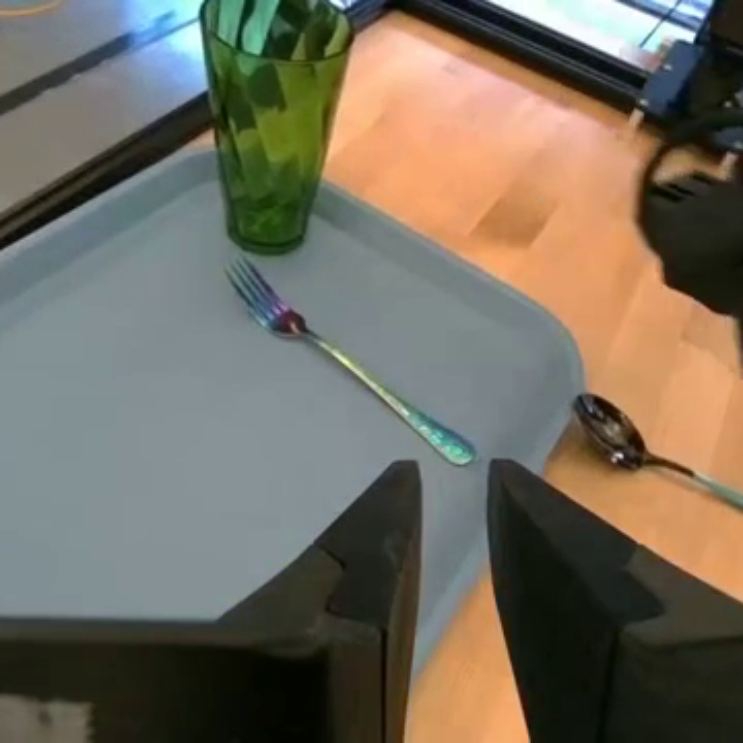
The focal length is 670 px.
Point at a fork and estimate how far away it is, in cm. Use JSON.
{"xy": [277, 316], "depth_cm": 45.9}
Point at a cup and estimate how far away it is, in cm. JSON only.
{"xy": [271, 79], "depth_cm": 40.0}
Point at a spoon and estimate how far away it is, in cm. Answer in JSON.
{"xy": [616, 436], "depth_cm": 43.8}
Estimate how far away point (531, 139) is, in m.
0.677
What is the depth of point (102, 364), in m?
0.414
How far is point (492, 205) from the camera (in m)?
0.596
